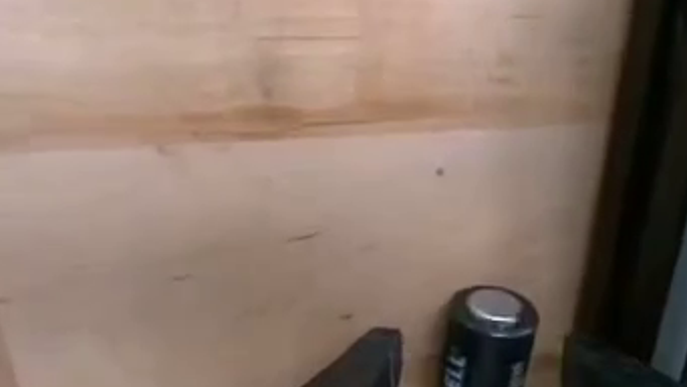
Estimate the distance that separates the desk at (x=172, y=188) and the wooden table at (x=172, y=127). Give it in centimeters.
0.8 centimeters.
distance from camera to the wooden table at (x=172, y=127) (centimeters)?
8.3 centimeters.
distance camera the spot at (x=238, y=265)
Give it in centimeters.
9.2 centimeters.
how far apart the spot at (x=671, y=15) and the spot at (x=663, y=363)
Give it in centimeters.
5.0 centimeters.
